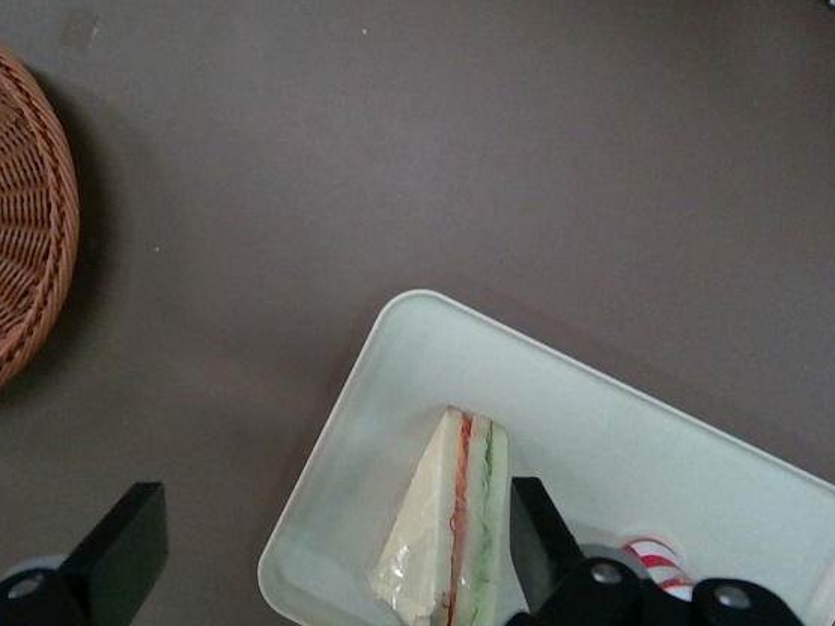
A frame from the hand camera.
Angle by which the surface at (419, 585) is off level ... 75 degrees
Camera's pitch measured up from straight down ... 5 degrees
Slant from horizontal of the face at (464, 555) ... 45 degrees
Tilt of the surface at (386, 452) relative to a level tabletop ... 0 degrees
